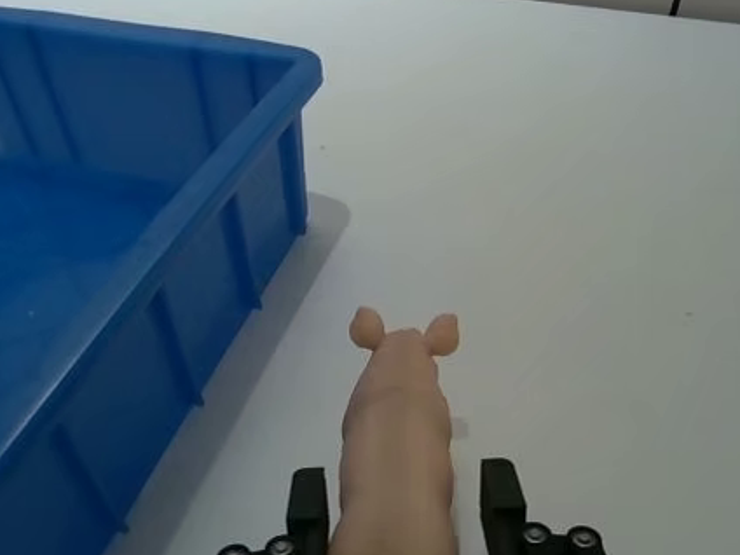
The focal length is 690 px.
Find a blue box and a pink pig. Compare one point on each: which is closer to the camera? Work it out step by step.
Blue box: pixel (67, 198), depth ≈ 30.2 cm
Pink pig: pixel (393, 548), depth ≈ 15.1 cm
Comparison: 15.1 < 30.2
Closer to the camera: pink pig
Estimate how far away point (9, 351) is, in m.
0.24
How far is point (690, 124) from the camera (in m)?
0.35
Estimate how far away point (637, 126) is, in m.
0.35
